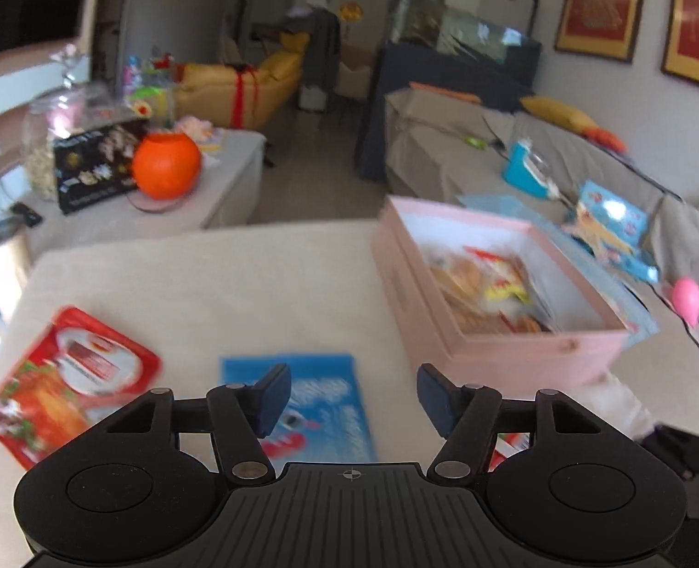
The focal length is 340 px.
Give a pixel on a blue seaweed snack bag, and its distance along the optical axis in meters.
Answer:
(322,397), 0.203 meters

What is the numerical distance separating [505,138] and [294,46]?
1334 millimetres

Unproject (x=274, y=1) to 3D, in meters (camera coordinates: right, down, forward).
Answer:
(-1.273, -4.801, 4.262)

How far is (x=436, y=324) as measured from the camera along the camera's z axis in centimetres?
22.3

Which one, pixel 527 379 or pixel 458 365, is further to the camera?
pixel 527 379

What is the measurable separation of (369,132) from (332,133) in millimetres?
1210

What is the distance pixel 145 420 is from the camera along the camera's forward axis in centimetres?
7.8

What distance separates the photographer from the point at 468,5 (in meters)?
2.433

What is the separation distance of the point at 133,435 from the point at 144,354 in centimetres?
16.9

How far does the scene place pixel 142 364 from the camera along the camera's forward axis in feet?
0.649

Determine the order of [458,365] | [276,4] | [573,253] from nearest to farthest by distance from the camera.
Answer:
[458,365], [573,253], [276,4]

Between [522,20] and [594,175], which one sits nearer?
[594,175]

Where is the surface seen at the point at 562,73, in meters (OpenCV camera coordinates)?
(1.273, -1.266, 1.474)

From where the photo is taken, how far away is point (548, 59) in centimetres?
156.9

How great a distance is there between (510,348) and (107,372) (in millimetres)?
263

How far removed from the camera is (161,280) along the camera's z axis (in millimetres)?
277

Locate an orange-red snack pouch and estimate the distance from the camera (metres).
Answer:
[69, 383], 0.154 metres

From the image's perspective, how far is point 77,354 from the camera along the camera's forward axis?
17.2 centimetres

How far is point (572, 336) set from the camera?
21.7 centimetres
